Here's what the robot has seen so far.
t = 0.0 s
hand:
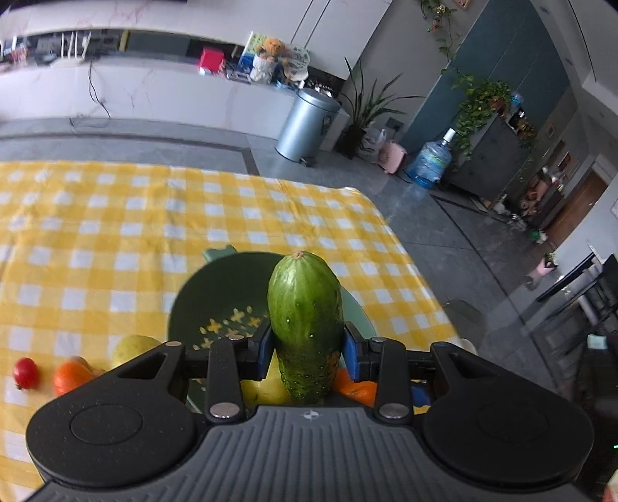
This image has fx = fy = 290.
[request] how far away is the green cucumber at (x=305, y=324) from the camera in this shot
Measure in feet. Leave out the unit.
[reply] 0.4
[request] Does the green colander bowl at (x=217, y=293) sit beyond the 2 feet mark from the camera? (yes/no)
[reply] No.
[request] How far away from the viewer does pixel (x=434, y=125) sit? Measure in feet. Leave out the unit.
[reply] 7.4
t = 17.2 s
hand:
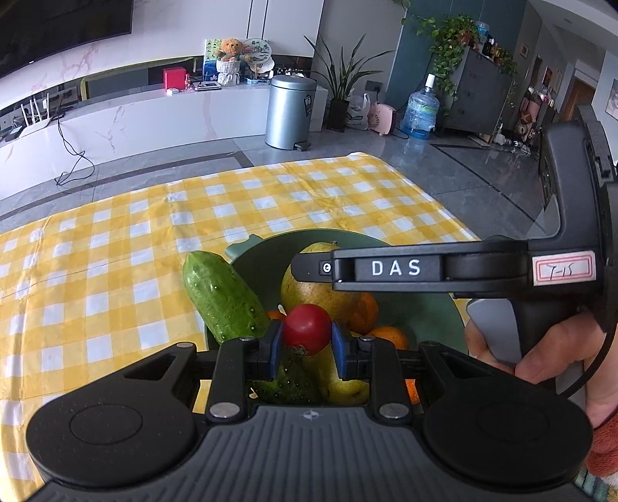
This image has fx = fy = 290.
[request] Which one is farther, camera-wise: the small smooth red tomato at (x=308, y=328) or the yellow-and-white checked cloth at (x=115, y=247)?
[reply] yellow-and-white checked cloth
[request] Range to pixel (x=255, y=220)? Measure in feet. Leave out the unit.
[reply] 1.3
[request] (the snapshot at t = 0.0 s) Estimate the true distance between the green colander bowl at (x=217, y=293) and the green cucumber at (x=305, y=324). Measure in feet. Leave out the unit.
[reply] 0.6
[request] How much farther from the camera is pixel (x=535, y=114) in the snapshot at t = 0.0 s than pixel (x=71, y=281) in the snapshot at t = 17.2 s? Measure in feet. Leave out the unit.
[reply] 6.9
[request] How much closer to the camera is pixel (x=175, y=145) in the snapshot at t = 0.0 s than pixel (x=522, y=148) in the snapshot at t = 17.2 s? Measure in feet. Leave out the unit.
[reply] 6.9
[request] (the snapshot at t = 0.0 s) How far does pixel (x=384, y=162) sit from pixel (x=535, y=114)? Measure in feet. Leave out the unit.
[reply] 7.8
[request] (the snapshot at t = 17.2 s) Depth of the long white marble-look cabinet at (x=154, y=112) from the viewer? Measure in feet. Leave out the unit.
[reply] 4.0
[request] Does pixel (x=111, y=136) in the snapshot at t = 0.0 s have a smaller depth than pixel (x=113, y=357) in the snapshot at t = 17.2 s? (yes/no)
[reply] No.
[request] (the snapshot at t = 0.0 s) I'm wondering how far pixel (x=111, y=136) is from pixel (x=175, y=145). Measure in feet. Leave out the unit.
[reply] 1.2
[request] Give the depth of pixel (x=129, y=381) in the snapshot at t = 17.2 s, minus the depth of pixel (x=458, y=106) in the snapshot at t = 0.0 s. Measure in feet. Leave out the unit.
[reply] -6.8
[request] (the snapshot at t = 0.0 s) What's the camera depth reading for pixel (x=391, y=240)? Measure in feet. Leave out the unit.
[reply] 2.0
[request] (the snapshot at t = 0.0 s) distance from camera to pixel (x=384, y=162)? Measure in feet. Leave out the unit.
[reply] 7.0
